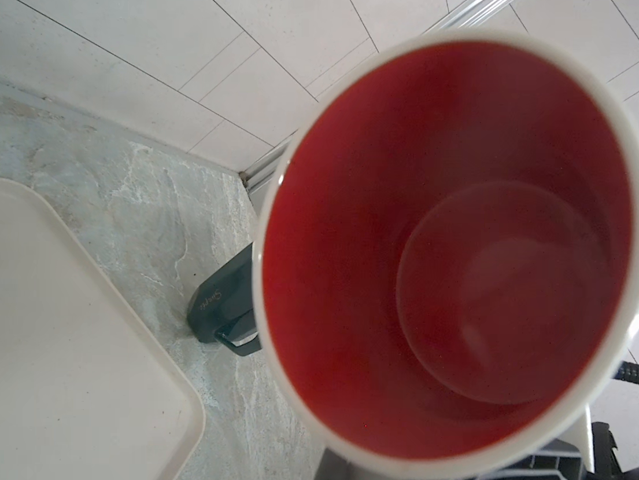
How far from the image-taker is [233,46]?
1.744 ft

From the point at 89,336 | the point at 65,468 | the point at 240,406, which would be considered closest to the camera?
the point at 65,468

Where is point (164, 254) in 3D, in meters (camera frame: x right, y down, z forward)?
(-0.178, 0.016, 0.486)

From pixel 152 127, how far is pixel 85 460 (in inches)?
16.68

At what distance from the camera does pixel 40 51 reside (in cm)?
43.9

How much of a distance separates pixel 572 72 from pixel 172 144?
2.148ft

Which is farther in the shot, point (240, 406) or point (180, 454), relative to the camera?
point (240, 406)

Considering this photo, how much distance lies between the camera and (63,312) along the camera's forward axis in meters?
0.351

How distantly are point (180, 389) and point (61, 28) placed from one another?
0.358 meters

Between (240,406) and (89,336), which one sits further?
(240,406)

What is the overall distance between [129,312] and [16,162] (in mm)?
162

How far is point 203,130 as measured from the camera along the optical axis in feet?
2.132

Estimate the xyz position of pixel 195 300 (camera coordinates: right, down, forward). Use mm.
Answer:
(-134, 64, 456)

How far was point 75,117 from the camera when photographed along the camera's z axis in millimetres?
486

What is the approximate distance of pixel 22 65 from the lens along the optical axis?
44.5 cm

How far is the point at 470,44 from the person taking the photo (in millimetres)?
67

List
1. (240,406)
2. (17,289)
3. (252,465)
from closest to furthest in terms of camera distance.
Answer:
(17,289), (252,465), (240,406)

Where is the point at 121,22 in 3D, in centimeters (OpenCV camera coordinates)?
(-20.7, -21.8, 44.7)

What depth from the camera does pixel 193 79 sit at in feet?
1.807

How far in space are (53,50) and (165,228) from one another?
20.2cm

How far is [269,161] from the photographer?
30.83 inches

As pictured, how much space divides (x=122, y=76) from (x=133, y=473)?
1.341ft

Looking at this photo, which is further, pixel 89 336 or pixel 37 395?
pixel 89 336
